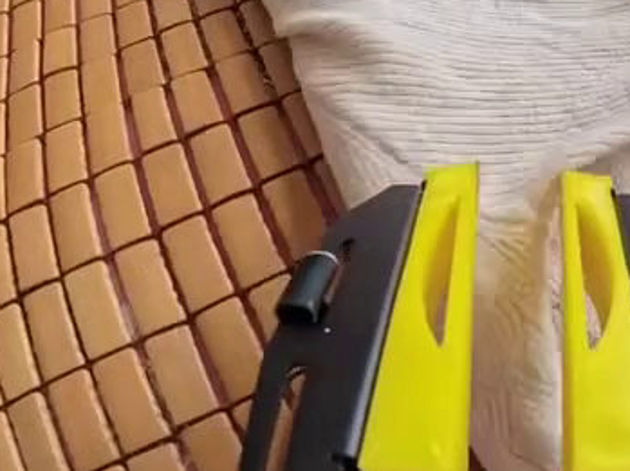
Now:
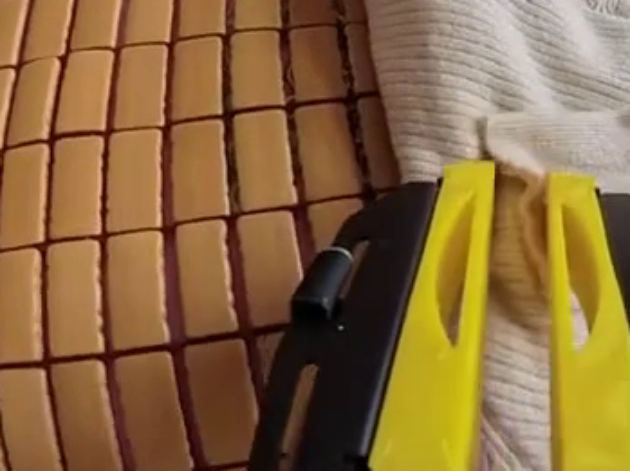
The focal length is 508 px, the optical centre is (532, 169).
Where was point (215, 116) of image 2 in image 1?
[150, 40]
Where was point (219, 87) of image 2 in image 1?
[150, 25]
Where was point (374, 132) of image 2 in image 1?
[254, 20]
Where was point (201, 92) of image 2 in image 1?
[138, 31]
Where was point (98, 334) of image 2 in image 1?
[84, 174]
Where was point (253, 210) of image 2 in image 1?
[181, 78]
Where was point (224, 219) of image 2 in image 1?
[163, 89]
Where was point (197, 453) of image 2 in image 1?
[155, 226]
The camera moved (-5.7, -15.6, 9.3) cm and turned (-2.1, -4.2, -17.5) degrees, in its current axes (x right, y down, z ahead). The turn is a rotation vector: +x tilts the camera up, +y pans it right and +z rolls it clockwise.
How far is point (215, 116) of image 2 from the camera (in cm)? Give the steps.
In image 1: (150, 40)
Lens distortion: too large to triangulate
Depth: about 22.4 cm
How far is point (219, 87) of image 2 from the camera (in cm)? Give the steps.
In image 1: (150, 25)
Lens distortion: too large to triangulate
Depth: about 22.9 cm
